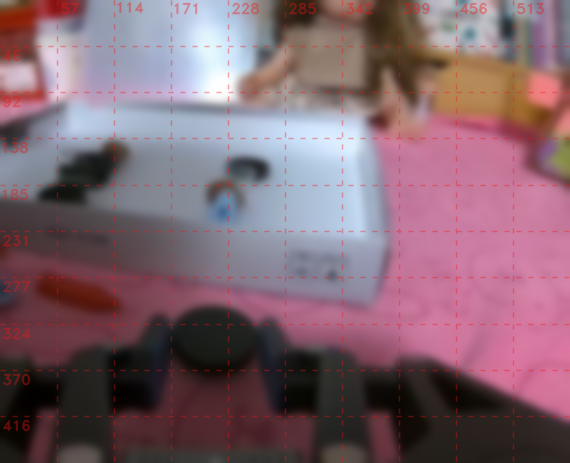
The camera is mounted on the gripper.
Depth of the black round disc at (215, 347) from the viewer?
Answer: Around 15.5 centimetres.
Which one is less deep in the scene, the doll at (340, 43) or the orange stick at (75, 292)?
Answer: The orange stick is closest.
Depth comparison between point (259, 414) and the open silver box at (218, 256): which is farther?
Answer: The open silver box at (218, 256) lies farther out.
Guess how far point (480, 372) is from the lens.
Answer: That's 18.1 centimetres.
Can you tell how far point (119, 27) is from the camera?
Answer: The camera is 50.2 centimetres from point (119, 27).
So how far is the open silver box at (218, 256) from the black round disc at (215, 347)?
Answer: They're about 6.3 centimetres apart.
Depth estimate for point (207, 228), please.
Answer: About 20.5 centimetres from the camera.
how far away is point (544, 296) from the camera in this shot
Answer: I'd say 23.3 centimetres.
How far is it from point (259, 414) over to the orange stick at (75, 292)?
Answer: Roughly 10.1 centimetres in a straight line.
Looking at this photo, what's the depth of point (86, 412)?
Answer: Maybe 6.4 centimetres.
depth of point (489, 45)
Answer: It's roughly 53.3 centimetres from the lens.
